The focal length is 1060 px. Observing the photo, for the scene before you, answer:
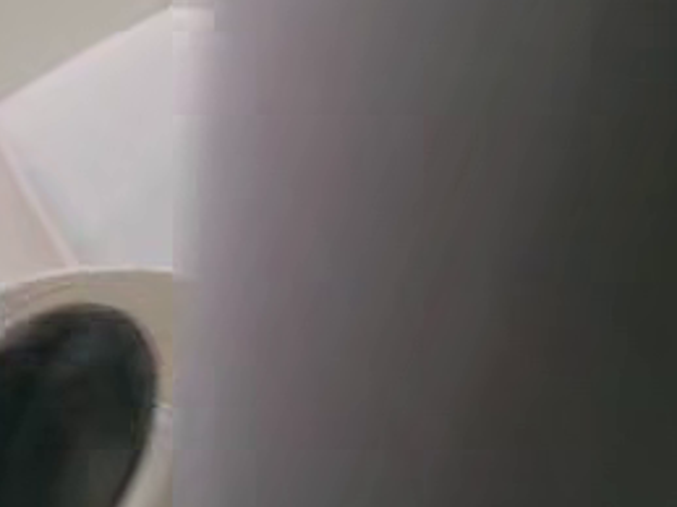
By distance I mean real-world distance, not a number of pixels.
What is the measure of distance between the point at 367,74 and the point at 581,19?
0.026 meters

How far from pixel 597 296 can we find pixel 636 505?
11 mm

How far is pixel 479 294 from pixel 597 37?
0.015 metres

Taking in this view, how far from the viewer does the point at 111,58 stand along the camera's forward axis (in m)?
0.237

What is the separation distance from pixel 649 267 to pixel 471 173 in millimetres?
11

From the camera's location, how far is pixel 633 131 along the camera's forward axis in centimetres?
5.4

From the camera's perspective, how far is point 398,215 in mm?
64

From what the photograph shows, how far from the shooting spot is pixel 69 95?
22.2 centimetres

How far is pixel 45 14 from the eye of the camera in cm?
23.6

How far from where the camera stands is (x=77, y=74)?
230mm

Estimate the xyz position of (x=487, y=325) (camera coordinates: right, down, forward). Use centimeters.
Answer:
(0.8, 0.4, 5.8)

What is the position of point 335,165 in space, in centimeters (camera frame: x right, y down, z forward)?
(0.0, -0.6, 7.1)

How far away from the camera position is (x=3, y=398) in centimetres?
6.5

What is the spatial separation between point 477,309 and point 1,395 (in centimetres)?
3.0

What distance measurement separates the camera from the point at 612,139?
5.5 centimetres

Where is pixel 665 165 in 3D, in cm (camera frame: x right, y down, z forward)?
(1.6, -0.4, 5.3)

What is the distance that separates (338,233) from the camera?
68 millimetres
